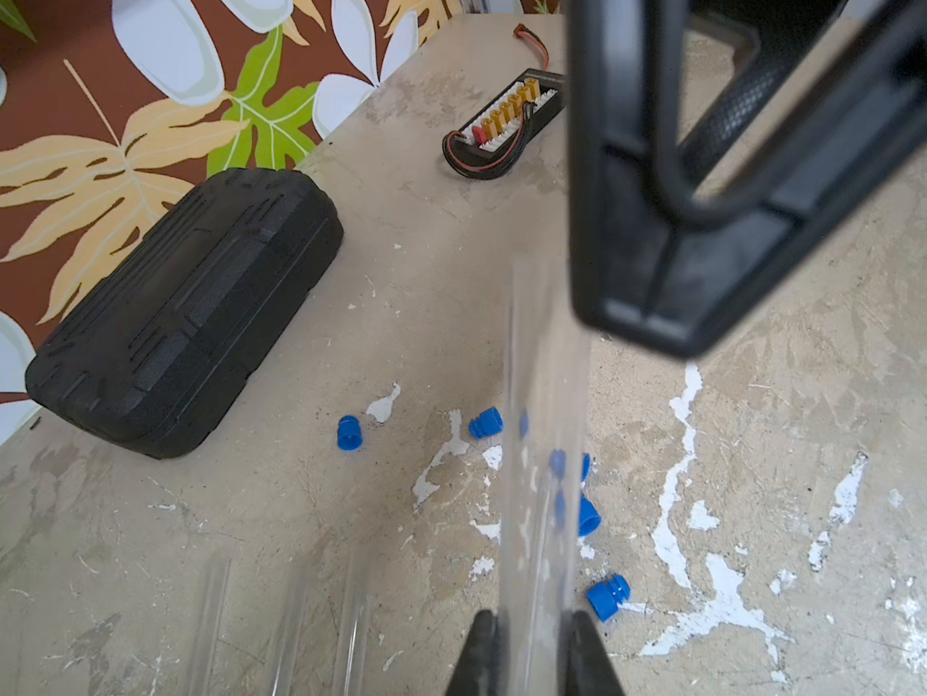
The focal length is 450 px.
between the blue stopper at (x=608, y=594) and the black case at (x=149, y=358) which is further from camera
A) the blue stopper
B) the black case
B
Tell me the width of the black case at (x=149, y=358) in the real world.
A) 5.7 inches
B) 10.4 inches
A
